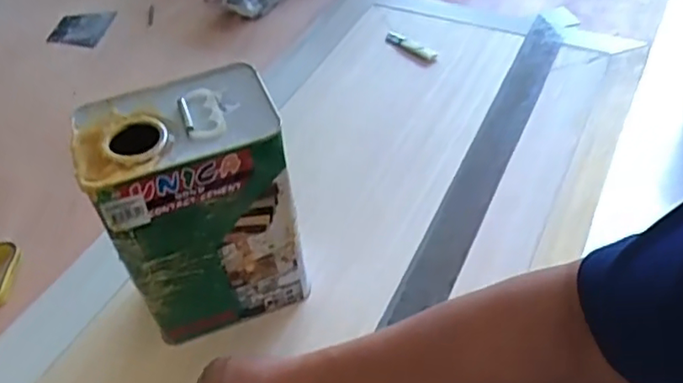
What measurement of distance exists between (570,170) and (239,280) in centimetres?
40.9

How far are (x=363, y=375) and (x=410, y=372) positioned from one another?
1.30 inches

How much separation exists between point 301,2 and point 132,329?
2.339 ft

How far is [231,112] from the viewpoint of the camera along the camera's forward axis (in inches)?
20.31

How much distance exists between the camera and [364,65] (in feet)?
3.038

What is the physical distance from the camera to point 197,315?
59.9 cm

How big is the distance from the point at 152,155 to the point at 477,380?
0.288m

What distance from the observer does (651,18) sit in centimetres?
97.9

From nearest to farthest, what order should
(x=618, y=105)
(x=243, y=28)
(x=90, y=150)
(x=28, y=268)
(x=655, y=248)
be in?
1. (x=655, y=248)
2. (x=90, y=150)
3. (x=28, y=268)
4. (x=618, y=105)
5. (x=243, y=28)

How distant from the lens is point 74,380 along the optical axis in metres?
0.580

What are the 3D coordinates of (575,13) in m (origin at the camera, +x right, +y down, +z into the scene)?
(0.384, -0.293, 1.024)

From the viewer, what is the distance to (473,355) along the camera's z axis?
1.322ft

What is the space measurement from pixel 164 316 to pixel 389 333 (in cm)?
25.5

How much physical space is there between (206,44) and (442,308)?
2.933 ft

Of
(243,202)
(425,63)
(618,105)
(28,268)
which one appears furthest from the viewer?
(425,63)

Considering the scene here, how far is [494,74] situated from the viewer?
878 millimetres

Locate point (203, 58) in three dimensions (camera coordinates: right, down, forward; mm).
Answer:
(-262, -254, 1190)

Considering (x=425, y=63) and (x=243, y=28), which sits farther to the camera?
(x=243, y=28)

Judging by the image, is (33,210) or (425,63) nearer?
(33,210)

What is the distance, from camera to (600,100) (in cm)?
82.9

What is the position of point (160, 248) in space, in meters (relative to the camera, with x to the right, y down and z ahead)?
(-0.152, 0.048, 0.524)

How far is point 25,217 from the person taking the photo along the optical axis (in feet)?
2.506

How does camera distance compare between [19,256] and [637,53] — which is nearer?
[19,256]
